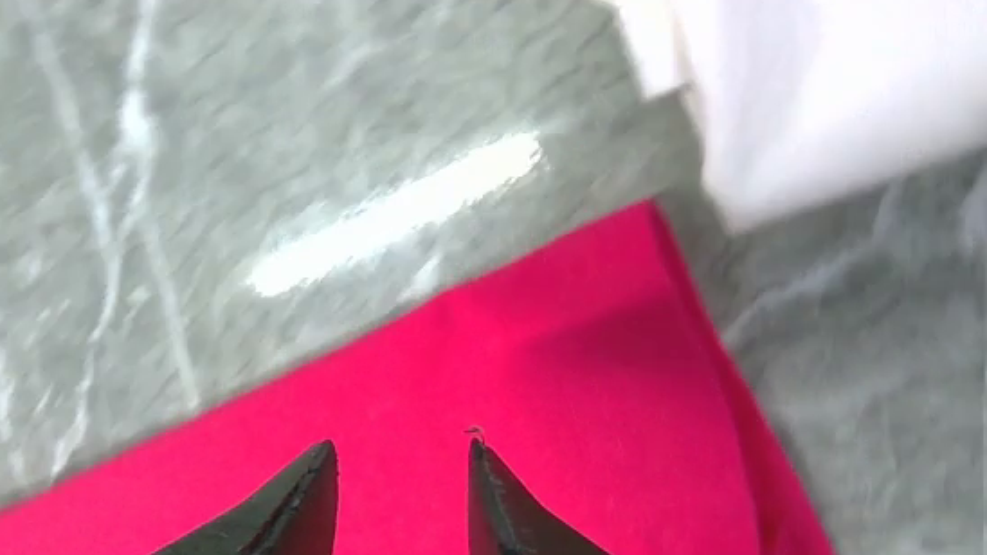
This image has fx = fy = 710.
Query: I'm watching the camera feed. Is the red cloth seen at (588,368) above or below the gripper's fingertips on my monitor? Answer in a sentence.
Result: In the picture, the red cloth seen at (588,368) is above the gripper's fingertips.
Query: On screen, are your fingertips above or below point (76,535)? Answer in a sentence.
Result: In the photo, the fingertips are above point (76,535).
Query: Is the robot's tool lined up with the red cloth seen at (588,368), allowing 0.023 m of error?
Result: No.
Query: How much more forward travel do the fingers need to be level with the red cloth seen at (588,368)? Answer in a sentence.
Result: In the pointing direction, the distance still to close between the jaws and the red cloth seen at (588,368) is 4 cm.
